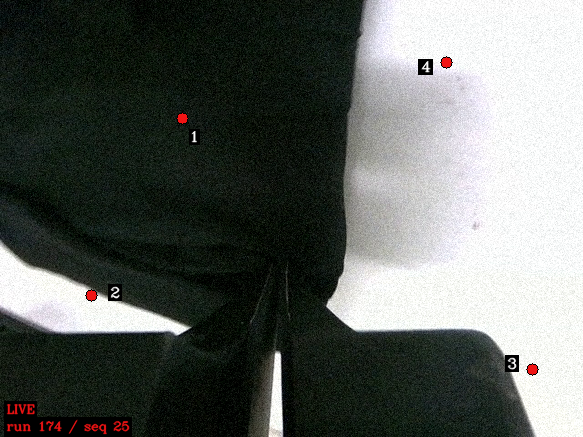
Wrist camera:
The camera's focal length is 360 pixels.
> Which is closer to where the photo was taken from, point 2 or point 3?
point 3
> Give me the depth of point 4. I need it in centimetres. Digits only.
12.2
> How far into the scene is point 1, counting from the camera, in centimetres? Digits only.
15.5
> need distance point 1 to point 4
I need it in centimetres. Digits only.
10.6
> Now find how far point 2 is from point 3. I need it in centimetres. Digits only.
29.6
